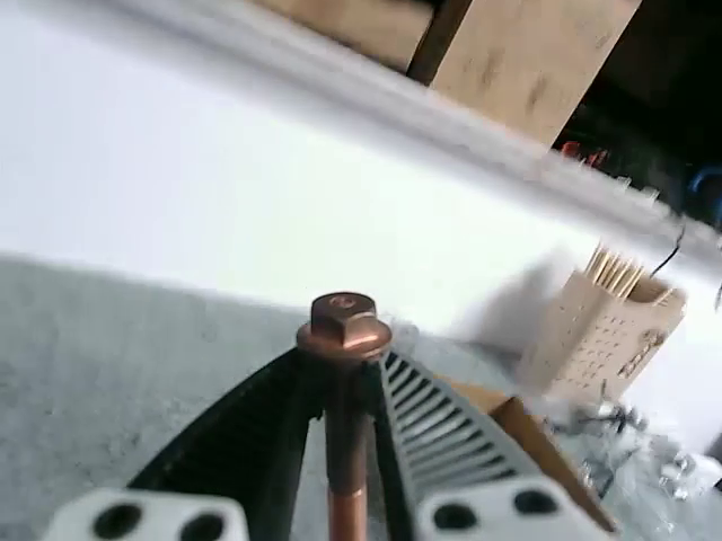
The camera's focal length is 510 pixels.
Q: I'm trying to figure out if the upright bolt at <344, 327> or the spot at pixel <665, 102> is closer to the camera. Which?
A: The upright bolt at <344, 327>.
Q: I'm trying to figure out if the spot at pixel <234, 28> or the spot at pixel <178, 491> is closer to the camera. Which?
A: The spot at pixel <178, 491>.
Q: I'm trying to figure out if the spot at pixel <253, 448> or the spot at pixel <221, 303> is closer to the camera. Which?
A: The spot at pixel <253, 448>.
